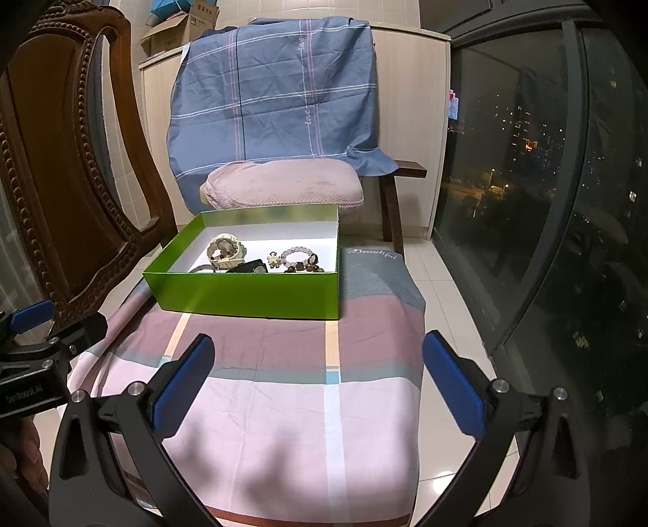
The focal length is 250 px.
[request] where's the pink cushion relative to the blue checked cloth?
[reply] in front of its lower edge
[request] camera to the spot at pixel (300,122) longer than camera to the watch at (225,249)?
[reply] yes
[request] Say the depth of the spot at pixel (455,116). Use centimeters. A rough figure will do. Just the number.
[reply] 89
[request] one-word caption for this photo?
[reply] Accessories
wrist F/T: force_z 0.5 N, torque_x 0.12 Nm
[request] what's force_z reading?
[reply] Force_z is reading 0.5 N.
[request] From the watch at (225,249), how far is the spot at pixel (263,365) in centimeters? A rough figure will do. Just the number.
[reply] 25
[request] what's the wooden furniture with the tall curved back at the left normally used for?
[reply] sitting on
